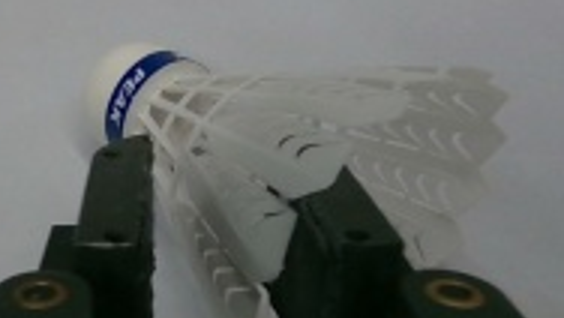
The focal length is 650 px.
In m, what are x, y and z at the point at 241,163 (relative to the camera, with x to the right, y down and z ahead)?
(-0.006, 0.001, 0.094)

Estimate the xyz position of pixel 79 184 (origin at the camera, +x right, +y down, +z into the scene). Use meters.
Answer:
(-0.046, 0.006, 0.145)

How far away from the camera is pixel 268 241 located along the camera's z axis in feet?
0.301

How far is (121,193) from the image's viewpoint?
0.273ft

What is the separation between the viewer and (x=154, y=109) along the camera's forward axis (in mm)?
111

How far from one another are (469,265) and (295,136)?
61 mm

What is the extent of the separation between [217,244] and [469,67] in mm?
93

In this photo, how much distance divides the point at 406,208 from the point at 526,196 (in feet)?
0.131

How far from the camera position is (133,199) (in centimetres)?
8.2

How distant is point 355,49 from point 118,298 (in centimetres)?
11.2

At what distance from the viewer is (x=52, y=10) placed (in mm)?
169

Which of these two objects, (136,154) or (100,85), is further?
(100,85)

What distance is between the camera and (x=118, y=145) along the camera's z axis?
3.82 inches

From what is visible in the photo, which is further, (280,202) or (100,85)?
(100,85)

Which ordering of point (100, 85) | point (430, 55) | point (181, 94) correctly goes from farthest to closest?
point (430, 55) → point (100, 85) → point (181, 94)

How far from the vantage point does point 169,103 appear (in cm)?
10.7

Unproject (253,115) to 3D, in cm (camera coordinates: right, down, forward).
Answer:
(-0.4, -0.6, 9.6)

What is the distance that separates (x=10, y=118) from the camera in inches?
5.96

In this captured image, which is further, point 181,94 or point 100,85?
point 100,85

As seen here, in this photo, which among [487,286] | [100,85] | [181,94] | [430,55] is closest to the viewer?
[487,286]

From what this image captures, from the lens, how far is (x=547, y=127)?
0.162 meters

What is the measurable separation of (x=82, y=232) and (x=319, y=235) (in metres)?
0.029
